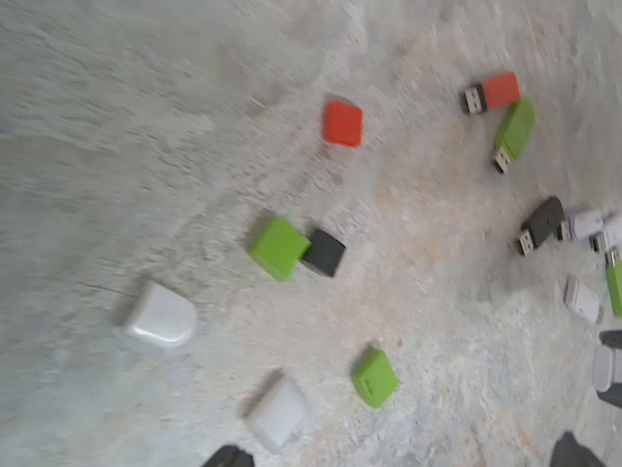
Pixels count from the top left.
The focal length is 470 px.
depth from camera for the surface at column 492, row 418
26.3cm

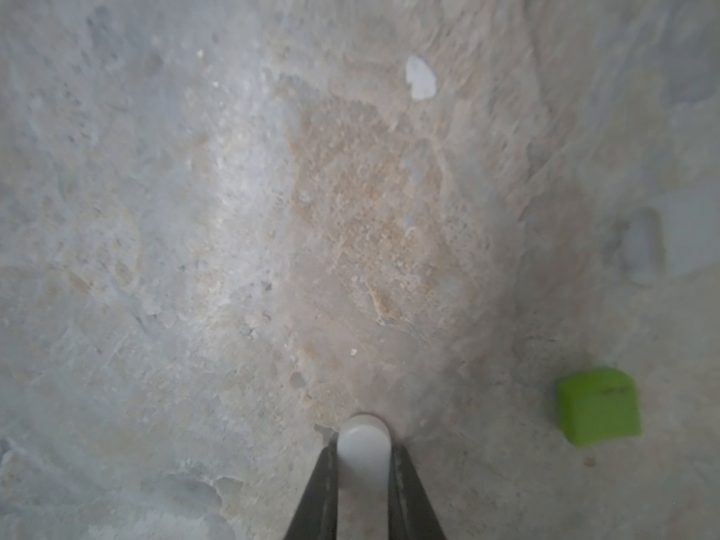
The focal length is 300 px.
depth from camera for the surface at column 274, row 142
8.1cm

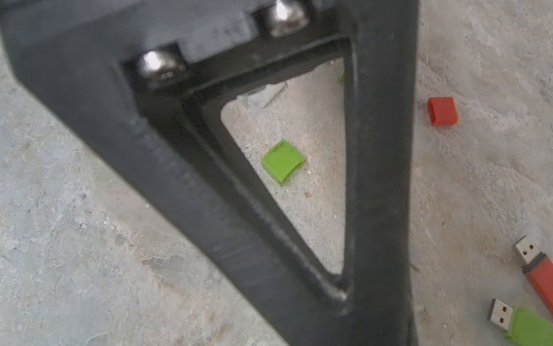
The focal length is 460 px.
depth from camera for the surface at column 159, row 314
24.6cm

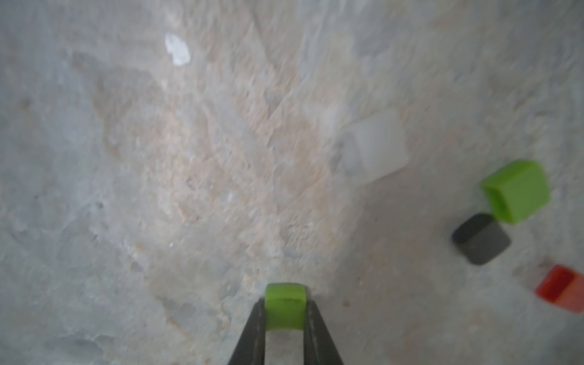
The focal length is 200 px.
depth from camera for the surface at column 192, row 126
7.7cm

